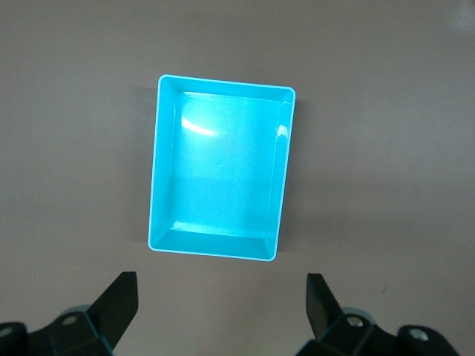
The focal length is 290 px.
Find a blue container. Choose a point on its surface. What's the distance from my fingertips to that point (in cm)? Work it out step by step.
Where the fingertips would meet: pixel (221, 289), depth: about 16.4 cm
Blue container: pixel (223, 131), depth: about 60.9 cm
Ahead = object depth - fingertip depth = 60.9 - 16.4 = 44.5 cm
Right of the fingertips: about -2.4 cm
Down from the fingertips: about -16.7 cm
Straight-line distance = sqrt(ahead^2 + right^2 + down^2) = sqrt(44.5^2 + (-2.4)^2 + (-16.7)^2) = 47.6 cm
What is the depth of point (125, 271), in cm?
64.4
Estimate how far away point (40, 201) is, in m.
0.62
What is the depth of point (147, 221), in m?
0.63
